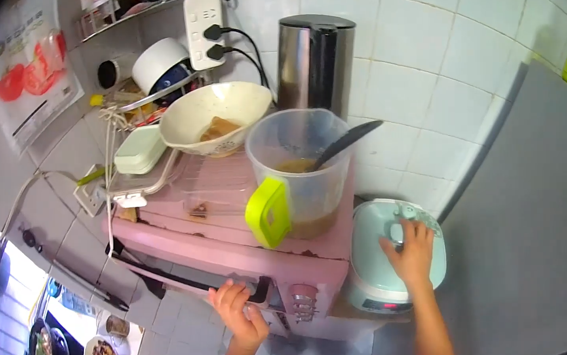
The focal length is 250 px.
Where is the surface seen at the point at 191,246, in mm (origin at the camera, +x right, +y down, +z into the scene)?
(-162, 113, 387)

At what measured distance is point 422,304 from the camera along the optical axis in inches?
13.45

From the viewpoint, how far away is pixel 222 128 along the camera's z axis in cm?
43.7

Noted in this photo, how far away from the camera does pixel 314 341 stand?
3.709 ft

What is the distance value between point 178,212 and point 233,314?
0.675 ft

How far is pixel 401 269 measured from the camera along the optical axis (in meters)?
0.398

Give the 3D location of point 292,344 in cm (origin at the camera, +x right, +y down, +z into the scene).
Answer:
(2.1, 91.3, 112.2)

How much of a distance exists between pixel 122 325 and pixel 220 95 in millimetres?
752

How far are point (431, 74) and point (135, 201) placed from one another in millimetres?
630

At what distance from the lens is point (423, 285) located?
0.365 meters

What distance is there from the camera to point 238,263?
1.211 ft

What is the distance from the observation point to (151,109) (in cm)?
48.4

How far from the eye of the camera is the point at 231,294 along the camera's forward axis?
331 millimetres

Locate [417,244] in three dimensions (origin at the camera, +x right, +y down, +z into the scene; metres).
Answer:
(0.261, 0.128, 0.413)

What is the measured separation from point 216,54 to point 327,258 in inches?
17.10

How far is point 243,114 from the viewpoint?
454 mm
